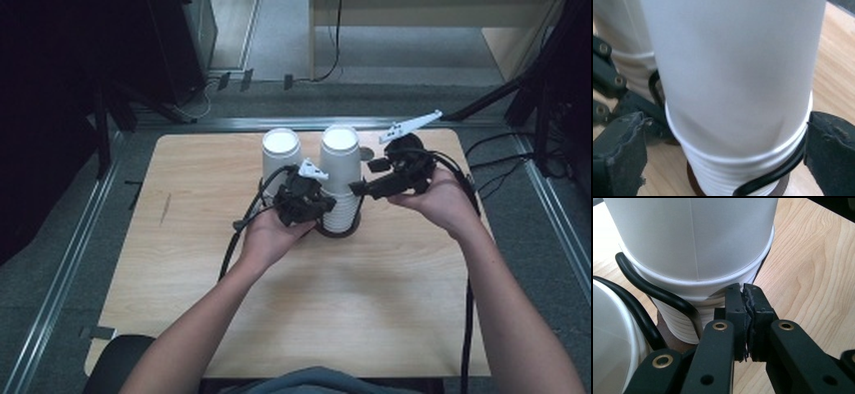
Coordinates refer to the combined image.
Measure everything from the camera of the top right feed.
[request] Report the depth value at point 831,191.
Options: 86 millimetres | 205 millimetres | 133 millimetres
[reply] 86 millimetres
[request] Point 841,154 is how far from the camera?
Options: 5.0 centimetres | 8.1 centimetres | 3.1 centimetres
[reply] 8.1 centimetres
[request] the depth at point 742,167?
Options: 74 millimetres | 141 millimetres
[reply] 141 millimetres
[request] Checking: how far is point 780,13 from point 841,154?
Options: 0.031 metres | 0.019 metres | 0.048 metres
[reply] 0.048 metres
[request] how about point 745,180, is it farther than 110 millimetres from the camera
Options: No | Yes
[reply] Yes
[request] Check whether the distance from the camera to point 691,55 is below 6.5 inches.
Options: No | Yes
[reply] Yes
